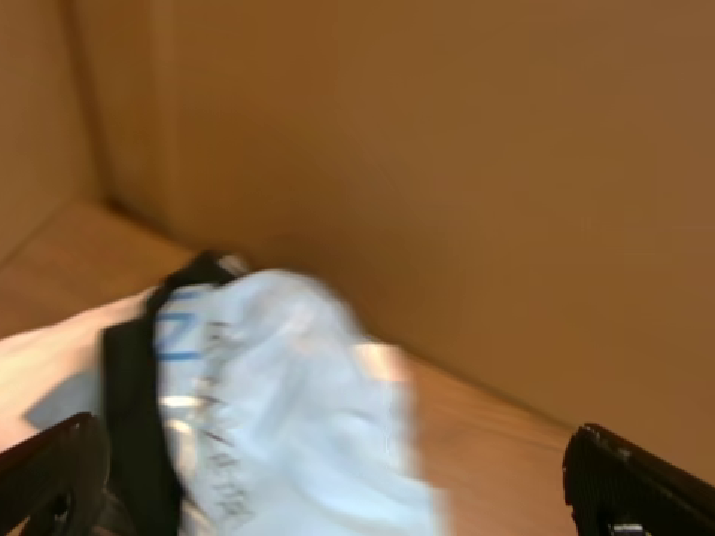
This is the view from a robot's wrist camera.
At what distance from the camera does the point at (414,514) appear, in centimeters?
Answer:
Close to 33.1 centimeters.
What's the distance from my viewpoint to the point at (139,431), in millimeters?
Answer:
About 309 millimeters.
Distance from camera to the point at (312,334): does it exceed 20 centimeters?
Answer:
yep
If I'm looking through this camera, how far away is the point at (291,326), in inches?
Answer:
The depth is 13.3 inches.
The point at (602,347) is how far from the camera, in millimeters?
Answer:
The depth is 434 millimeters.
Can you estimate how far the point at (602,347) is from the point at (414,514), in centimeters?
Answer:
Around 22.8 centimeters.
